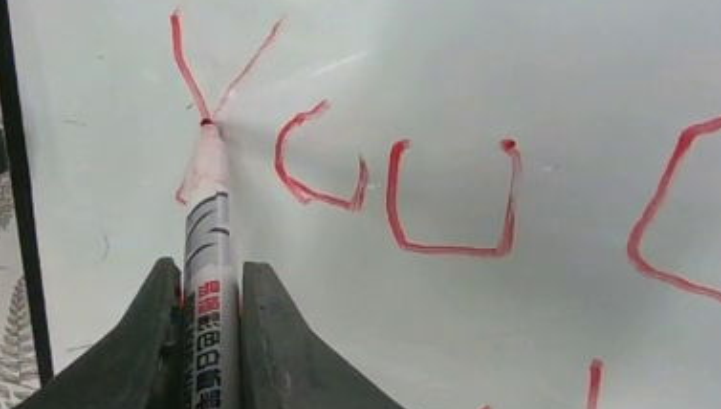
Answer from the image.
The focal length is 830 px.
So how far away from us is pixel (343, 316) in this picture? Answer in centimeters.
21.3 centimeters
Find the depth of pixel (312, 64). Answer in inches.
7.0 inches
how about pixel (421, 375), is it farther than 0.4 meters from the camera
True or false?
false
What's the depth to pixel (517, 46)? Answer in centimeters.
16.4 centimeters
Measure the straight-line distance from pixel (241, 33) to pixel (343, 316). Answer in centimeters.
7.8 centimeters
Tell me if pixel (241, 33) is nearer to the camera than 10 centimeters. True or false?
false
